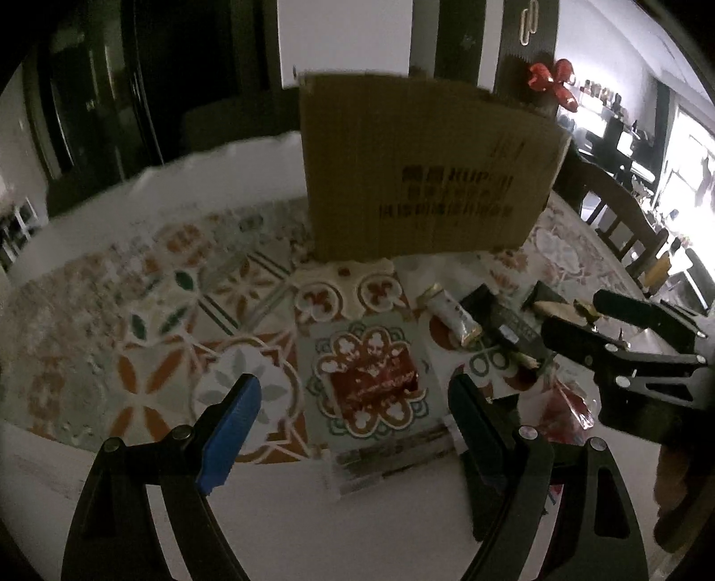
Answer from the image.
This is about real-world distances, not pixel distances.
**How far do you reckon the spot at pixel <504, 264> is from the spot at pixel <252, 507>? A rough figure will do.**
12in

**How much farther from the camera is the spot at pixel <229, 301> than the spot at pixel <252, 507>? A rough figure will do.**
4in

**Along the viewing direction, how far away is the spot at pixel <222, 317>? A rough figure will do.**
8in

